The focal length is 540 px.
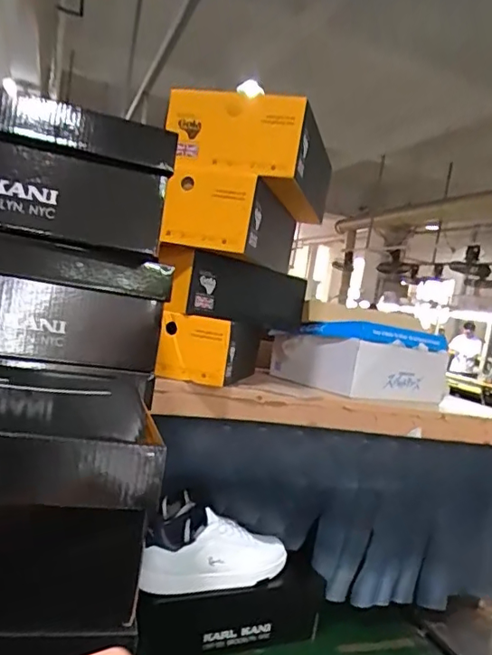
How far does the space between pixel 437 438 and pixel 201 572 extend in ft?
1.679

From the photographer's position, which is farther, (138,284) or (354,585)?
(354,585)

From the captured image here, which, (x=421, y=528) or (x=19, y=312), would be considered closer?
(x=19, y=312)

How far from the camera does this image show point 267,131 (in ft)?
2.674

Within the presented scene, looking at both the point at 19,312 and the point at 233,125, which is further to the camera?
the point at 233,125

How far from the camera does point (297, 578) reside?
100.8 cm

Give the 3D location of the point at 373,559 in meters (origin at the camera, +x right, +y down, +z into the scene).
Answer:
(0.246, 0.446, 1.033)

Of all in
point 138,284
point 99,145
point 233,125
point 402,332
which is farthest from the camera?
point 402,332

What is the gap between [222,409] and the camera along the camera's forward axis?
88.9 cm

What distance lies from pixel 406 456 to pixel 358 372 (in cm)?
18.1

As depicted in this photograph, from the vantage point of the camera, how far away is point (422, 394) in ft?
3.722

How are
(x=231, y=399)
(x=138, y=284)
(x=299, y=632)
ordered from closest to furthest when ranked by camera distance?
(x=138, y=284) → (x=231, y=399) → (x=299, y=632)

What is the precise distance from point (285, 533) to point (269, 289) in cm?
46.3

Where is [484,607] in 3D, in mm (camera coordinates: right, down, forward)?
(519, 611, 1169)

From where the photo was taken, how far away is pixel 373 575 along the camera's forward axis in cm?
104.6

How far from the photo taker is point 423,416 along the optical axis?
3.424 ft

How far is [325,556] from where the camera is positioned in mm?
1016

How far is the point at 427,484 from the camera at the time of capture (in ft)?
3.363

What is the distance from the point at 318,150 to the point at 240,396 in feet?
1.440

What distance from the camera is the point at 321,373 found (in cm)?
107.2

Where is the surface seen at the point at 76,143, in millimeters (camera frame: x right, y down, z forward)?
(-162, -177, 524)

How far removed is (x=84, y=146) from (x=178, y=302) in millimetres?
361

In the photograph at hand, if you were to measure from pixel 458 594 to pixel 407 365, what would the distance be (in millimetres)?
543
